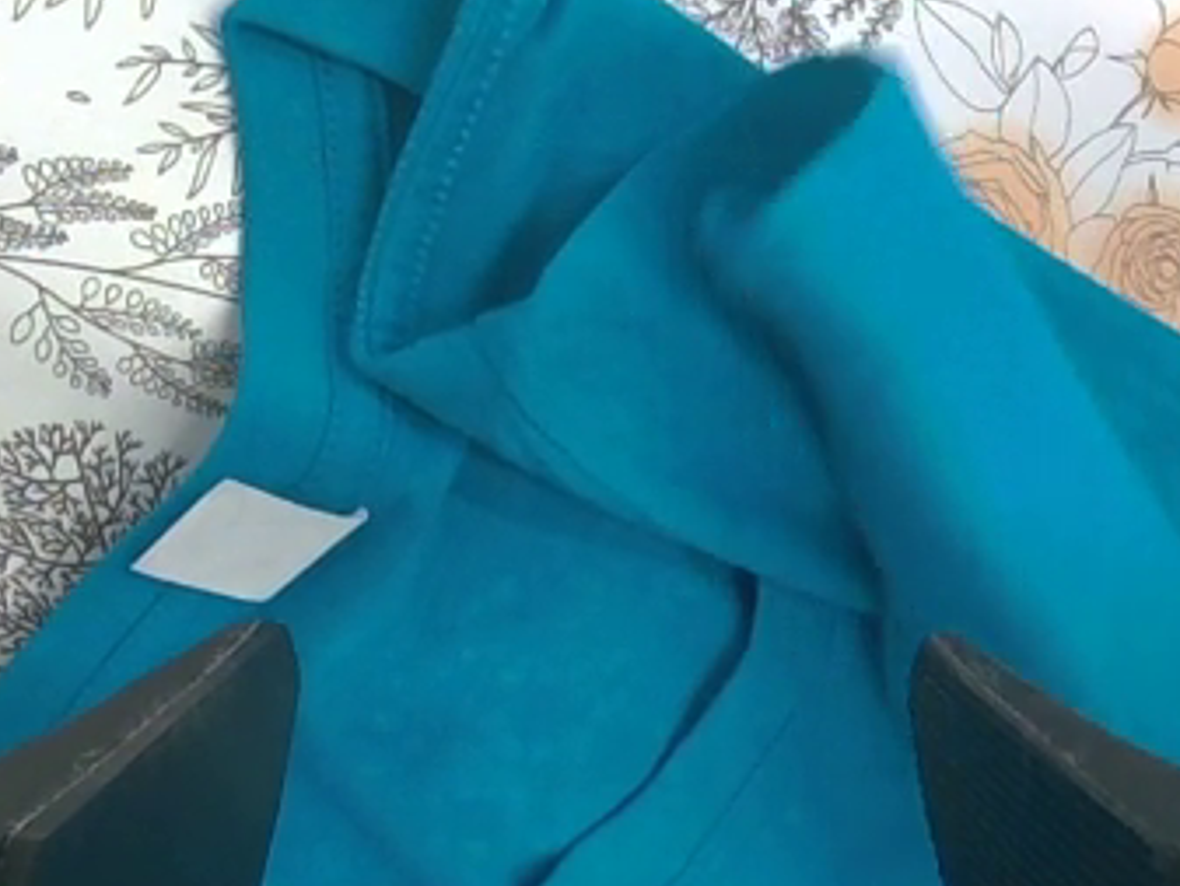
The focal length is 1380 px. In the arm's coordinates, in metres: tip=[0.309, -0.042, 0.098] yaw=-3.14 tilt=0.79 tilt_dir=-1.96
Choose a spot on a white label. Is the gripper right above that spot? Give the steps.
White label: pixel (236, 544)
Where the gripper would land: (435, 544)
Error right in the picture ≈ -0.030 m
Error up in the picture ≈ 0.002 m
Picture right, in the arm's axes = (cos(yaw), sin(yaw)) = (cos(-3.14), sin(-3.14)) = (-1.000, -0.002)
Picture up, in the arm's axes = (-sin(yaw), cos(yaw)) = (0.002, -1.000)
Move = error right * picture right + error up * picture up = -0.030 * (-1.000, -0.002) + 0.002 * (0.002, -1.000) = (0.030, -0.002) m
Target = tip + move = (0.309, -0.042) + (0.030, -0.002) = (0.339, -0.044) m
Length of the move = sqrt(0.030^2 + (-0.002)^2) = 0.030 m
Lined up (within 0.02 m)? 0.030 >= 0.02, so no
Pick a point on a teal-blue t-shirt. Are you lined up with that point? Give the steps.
Teal-blue t-shirt: pixel (695, 411)
Where the gripper would land: (435, 544)
Error right in the picture ≈ 0.040 m
Error up in the picture ≈ 0.020 m
Picture right, in the arm's axes = (cos(yaw), sin(yaw)) = (cos(-3.14), sin(-3.14)) = (-1.000, -0.002)
Picture up, in the arm's axes = (-sin(yaw), cos(yaw)) = (0.002, -1.000)
Move = error right * picture right + error up * picture up = 0.040 * (-1.000, -0.002) + 0.020 * (0.002, -1.000) = (-0.040, -0.020) m
Target = tip + move = (0.309, -0.042) + (-0.040, -0.020) = (0.269, -0.062) m
Length of the move = sqrt((-0.040)^2 + (-0.020)^2) = 0.045 m
Lined up (within 0.02 m)? 0.045 >= 0.02, so no
